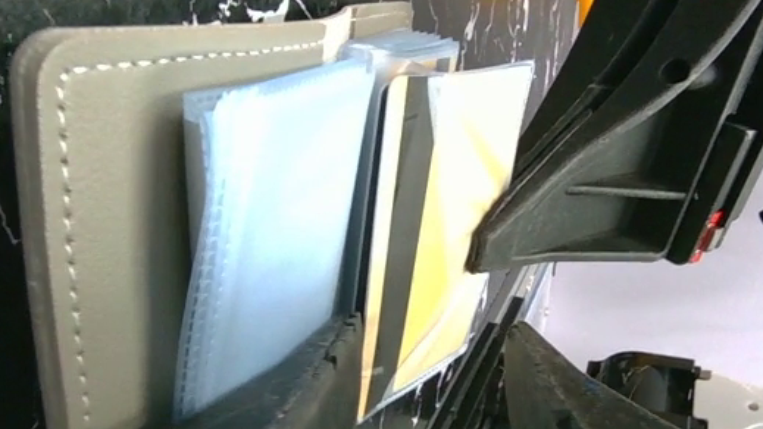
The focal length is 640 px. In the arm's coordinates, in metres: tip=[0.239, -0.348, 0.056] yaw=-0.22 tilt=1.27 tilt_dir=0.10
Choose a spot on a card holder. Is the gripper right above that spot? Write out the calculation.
Card holder: at (103, 80)
Where the gripper would land: (385, 321)
Gap right in the picture ≈ -0.054 m
Gap up in the picture ≈ 0.074 m
Picture right, in the arm's axes = (cos(yaw), sin(yaw)) = (cos(-0.22), sin(-0.22)) = (0.976, -0.218)
Picture up, in the arm's axes = (-sin(yaw), cos(yaw)) = (0.218, 0.976)
Move = gap right · picture right + gap up · picture up = -0.054 · (0.976, -0.218) + 0.074 · (0.218, 0.976) = (-0.037, 0.084) m
Target = tip + move = (0.239, -0.348) + (-0.037, 0.084) = (0.202, -0.264) m
Length of the move = √((-0.037)² + 0.084²) = 0.092 m
Lined up (within 0.02 m)? 0.092 ≥ 0.02, so no
